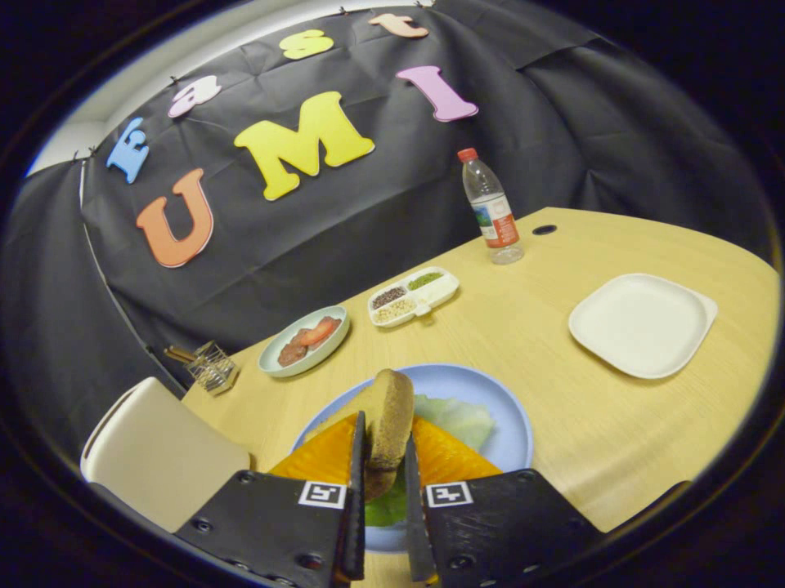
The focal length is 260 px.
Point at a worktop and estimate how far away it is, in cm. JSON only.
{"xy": [540, 327], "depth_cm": 25.5}
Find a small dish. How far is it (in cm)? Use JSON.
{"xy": [307, 338], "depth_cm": 45.8}
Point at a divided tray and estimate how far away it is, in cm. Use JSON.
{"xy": [414, 296], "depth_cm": 45.2}
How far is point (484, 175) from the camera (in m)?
0.36
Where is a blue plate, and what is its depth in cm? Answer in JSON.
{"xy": [508, 425], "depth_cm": 15.3}
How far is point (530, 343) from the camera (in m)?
0.24
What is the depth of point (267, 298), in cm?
72.4
